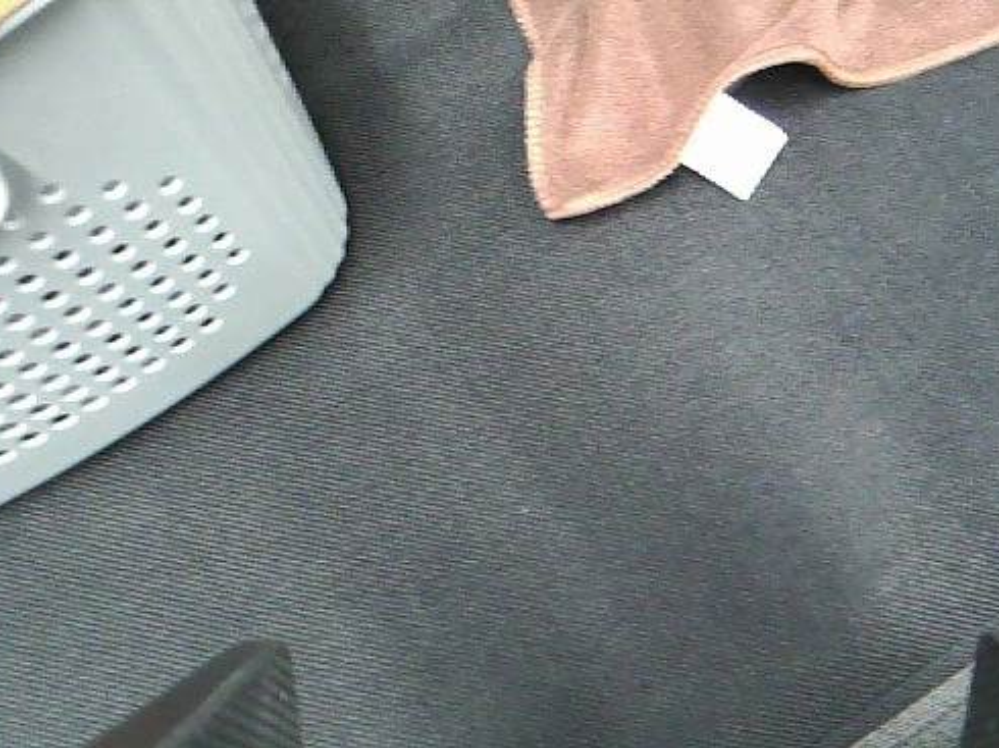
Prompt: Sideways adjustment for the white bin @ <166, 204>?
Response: 11.6 cm left.

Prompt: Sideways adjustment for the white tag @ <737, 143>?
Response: 4.1 cm right.

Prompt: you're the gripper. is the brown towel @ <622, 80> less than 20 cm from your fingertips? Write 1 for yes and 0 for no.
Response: 0

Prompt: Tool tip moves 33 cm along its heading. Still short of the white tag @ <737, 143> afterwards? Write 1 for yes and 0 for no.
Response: 0

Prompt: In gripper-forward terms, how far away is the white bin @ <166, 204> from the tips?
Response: 16.4 cm.

